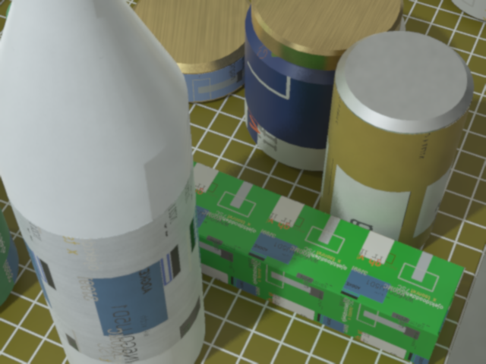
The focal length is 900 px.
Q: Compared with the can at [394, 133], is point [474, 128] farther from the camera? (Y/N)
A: Y.
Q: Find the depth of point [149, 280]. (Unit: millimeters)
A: 378 mm from the camera.
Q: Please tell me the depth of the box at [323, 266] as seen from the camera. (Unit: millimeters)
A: 463 mm from the camera.
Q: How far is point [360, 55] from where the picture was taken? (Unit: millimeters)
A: It's about 436 mm away.
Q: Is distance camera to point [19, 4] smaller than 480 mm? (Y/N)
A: Y.
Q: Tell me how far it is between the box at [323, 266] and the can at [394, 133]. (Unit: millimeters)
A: Close to 87 mm.
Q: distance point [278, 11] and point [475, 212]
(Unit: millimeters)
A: About 167 mm.
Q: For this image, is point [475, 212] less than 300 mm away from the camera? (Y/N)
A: N.
